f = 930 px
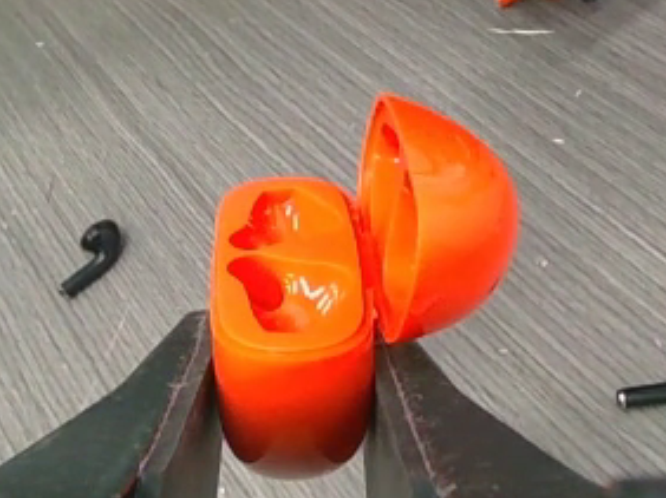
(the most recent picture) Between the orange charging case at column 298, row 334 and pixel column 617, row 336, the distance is twenty centimetres.
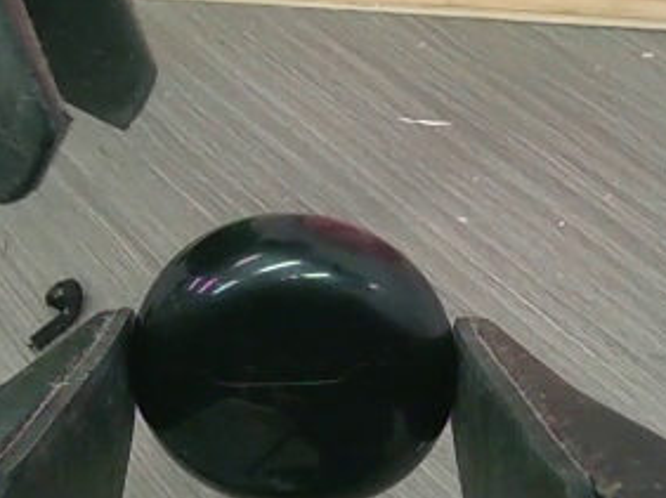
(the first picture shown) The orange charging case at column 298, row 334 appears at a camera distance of eleven centimetres.
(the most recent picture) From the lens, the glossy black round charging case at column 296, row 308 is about thirteen centimetres away.
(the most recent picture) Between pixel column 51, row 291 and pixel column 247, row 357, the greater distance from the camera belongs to pixel column 51, row 291.
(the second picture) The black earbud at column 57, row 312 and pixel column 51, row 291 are one centimetre apart.
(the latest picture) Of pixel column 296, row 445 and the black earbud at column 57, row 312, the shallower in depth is pixel column 296, row 445.
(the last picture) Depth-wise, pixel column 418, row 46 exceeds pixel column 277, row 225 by thirty-four centimetres.
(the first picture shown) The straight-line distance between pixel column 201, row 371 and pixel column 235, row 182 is twenty-four centimetres.
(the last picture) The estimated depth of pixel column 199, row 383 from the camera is thirteen centimetres.
